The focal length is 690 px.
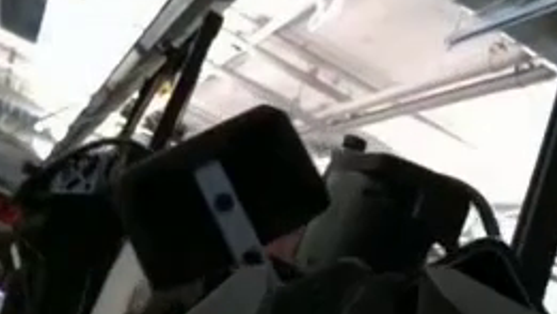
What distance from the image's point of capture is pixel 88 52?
505.8 centimetres

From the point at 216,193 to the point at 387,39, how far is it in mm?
3935

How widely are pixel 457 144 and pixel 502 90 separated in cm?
77.9

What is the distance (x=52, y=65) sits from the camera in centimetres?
538.8

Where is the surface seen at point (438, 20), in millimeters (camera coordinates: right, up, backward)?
(856, 728, -3700)

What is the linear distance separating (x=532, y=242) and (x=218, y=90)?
180.70 inches

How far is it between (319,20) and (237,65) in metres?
0.907

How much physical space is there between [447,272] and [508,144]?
4309 millimetres

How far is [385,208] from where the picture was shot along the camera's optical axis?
0.238 m

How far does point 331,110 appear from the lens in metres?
4.727

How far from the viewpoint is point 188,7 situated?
299.0cm

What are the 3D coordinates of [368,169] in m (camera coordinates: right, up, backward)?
(0.032, -0.005, -0.246)

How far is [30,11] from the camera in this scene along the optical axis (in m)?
4.822

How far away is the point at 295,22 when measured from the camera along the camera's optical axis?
13.928 ft

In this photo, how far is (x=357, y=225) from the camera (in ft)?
0.781

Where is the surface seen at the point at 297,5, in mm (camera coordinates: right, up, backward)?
(112, 871, -4019)

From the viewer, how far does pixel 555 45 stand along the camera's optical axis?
2939 millimetres
